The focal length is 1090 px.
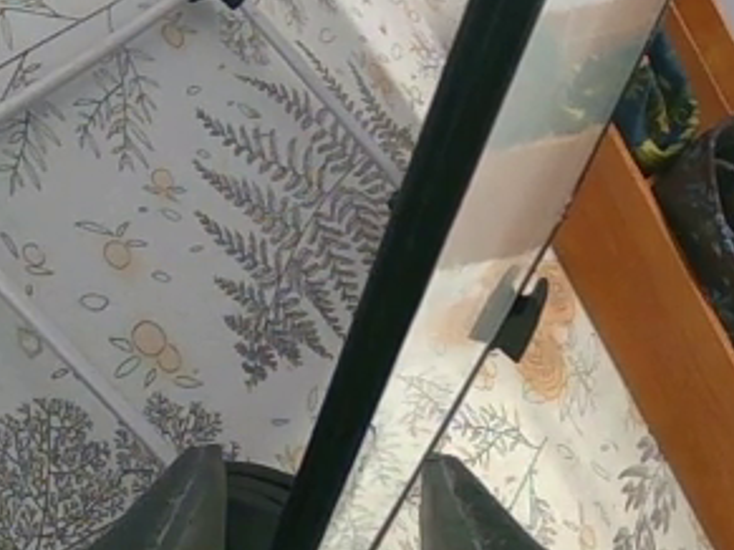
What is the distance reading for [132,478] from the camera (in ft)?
0.856

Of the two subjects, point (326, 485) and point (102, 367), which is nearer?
point (326, 485)

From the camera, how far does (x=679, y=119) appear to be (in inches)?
19.88

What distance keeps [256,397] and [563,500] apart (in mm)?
155

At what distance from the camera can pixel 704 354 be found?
0.461 m

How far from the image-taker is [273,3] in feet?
1.277

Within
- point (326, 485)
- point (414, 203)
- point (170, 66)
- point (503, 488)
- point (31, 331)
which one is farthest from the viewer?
point (503, 488)

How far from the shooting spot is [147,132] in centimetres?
31.4

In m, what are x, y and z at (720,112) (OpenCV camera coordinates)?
(0.189, -0.086, 0.591)

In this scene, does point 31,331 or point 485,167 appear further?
point 31,331

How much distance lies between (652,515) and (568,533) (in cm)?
7.0

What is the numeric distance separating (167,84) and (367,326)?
0.235m

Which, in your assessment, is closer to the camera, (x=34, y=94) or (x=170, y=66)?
(x=34, y=94)

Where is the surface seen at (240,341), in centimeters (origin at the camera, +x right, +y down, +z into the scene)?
(-3.6, 1.9, 30.8)

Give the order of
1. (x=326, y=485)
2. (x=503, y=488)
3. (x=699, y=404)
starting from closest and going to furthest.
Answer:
(x=326, y=485)
(x=503, y=488)
(x=699, y=404)

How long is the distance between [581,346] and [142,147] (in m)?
0.232

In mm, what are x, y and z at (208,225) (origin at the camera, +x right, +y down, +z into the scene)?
(-47, -14, 318)

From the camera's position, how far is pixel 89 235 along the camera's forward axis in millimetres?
282

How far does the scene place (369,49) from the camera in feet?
1.404

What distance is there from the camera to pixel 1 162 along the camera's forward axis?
270mm

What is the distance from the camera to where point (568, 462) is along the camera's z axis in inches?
16.60

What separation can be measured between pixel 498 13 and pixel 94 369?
0.195 metres

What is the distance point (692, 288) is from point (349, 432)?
1.196 ft
